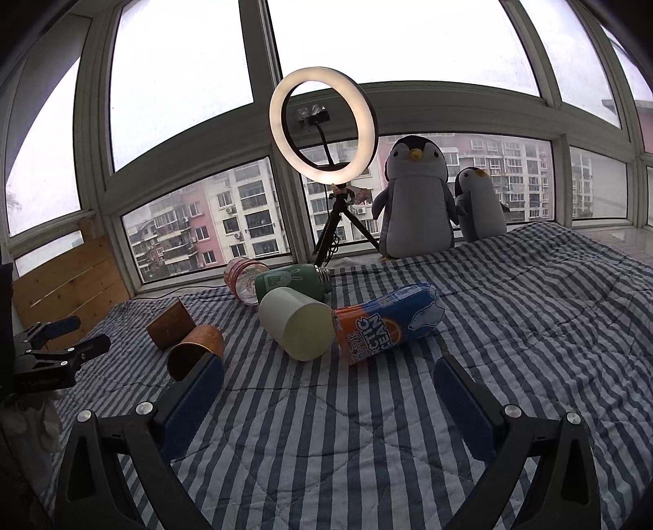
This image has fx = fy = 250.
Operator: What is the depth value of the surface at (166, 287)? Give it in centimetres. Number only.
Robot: 75.5
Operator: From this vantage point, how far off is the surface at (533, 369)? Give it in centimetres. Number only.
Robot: 18.8
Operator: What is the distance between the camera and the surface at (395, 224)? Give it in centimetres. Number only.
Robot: 55.7
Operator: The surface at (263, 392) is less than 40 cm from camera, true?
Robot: Yes.
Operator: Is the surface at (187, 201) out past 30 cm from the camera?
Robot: Yes.
